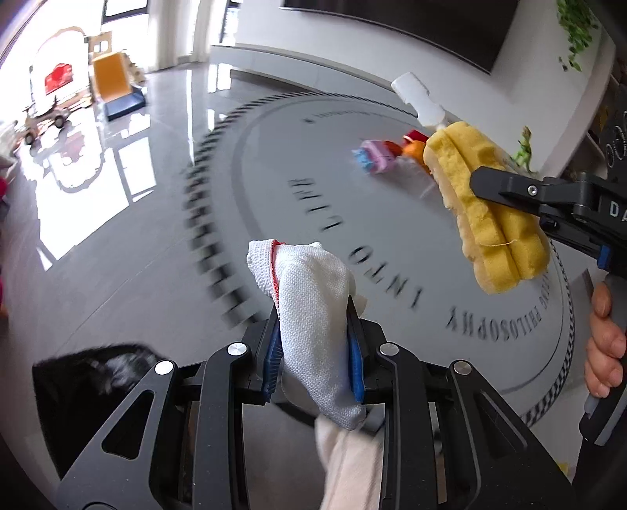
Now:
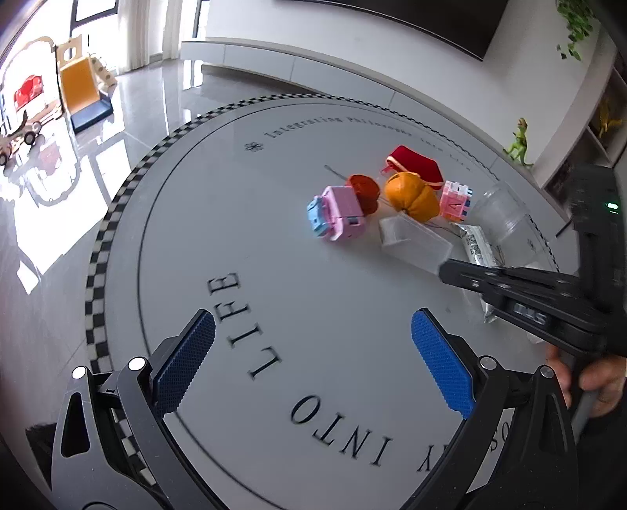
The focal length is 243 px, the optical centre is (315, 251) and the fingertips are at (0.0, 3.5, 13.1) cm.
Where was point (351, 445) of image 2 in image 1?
[395, 286]
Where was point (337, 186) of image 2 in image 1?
[375, 141]
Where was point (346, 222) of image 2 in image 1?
[387, 160]
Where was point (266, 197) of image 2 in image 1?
[324, 148]
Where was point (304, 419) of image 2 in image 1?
[360, 260]
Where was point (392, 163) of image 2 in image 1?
[407, 140]
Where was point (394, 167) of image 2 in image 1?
[408, 142]
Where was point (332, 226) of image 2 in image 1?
[375, 163]
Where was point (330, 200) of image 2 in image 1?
[371, 148]
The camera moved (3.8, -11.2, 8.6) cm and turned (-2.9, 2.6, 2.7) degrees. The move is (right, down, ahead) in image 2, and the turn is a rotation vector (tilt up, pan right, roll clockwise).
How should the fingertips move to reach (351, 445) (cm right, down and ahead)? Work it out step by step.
Match in image 1: (395, 286)
Lens distortion: too large to triangulate
Depth ≈ 12.1 cm
Right of the camera ≈ 2.4 cm
Down from the camera ≈ 12.9 cm
From the fingertips = (right, down, depth) - fingertips = (2.4, 12.9, 12.1) - (0.0, 3.5, 13.1) = (2.4, 9.4, -1.0) cm
Between the fingers? no
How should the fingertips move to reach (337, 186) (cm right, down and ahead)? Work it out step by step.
Match in image 1: (375, 141)
Lens distortion: too large to triangulate
Depth ≈ 20.8 cm
Right of the camera ≈ 2.0 cm
Down from the camera ≈ -5.7 cm
From the fingertips = (right, down, depth) - fingertips = (2.0, -5.7, 20.8) - (0.0, 3.5, 13.1) = (2.0, -9.2, 7.7) cm
Between the fingers? no
